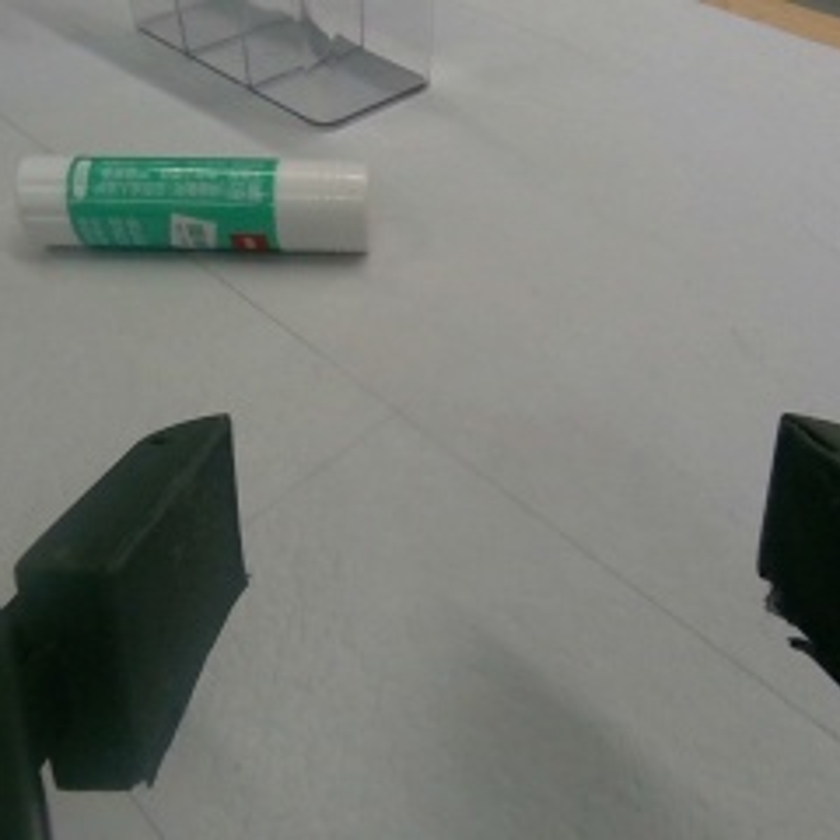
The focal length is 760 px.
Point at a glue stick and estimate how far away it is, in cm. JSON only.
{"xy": [103, 201], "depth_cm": 20.6}
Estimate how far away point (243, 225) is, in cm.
21.1
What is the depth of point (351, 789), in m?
0.13
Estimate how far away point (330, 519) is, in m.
0.17
